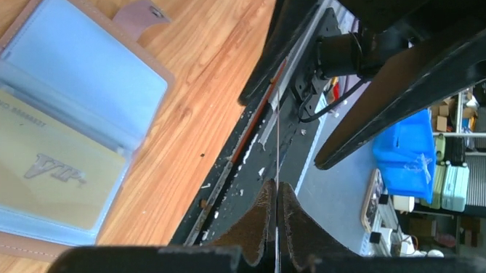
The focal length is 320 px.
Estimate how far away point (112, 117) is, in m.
0.219
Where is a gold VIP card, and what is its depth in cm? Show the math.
Pixel: (42, 173)
Endpoints: (10, 208), (58, 121)
Apparent size = √((58 - 10)² + (208 - 121)²) = 99 px
Actual size ≈ 5.5 cm
Distance from the camera = focal length × actual size / apparent size = 320 × 5.5 / 99 = 17.8 cm
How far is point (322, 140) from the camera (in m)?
0.522
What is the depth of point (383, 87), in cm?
14.7
